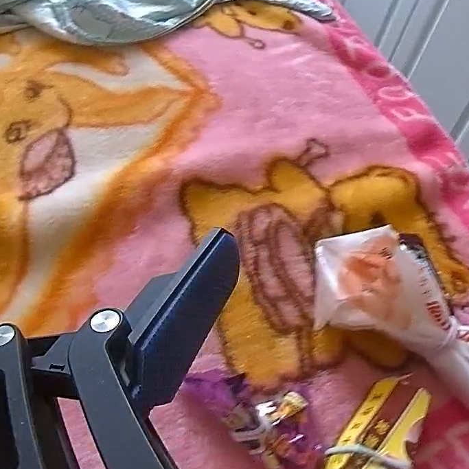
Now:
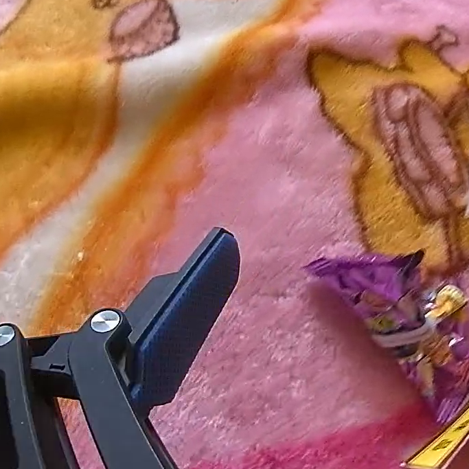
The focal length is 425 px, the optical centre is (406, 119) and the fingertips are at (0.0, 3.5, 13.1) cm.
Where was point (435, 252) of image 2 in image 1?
[287, 361]
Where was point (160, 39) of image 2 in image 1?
[60, 174]
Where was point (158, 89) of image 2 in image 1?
[57, 226]
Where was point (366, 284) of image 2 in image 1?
[213, 394]
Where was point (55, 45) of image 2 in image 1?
out of view
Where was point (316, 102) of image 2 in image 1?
[186, 231]
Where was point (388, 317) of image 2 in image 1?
[236, 418]
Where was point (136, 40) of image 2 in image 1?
[41, 175]
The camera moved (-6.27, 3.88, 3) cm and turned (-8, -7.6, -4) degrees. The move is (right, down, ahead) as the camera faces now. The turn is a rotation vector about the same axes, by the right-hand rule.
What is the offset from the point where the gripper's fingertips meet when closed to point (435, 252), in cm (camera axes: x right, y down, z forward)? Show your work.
Match in image 1: (287, 361)
Lens distortion: too large to triangulate
Depth by eye ≈ 20.6 cm
Right of the camera ≈ 1.5 cm
Down from the camera ≈ 6.7 cm
From the fingertips = (right, down, depth) - fingertips = (1.5, 6.7, 20.6) - (0.0, 3.5, 13.1) = (1.5, 3.2, 7.5) cm
Between the fingers? no
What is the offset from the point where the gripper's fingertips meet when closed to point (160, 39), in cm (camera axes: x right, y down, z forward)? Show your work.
Match in image 1: (60, 174)
Lens distortion: too large to triangulate
Depth by eye ≈ 22.6 cm
Right of the camera ≈ -15.1 cm
Down from the camera ≈ -4.9 cm
From the fingertips = (right, down, depth) - fingertips = (-15.1, -4.9, 22.6) - (0.0, 3.5, 13.1) = (-15.1, -8.4, 9.5) cm
Between the fingers? no
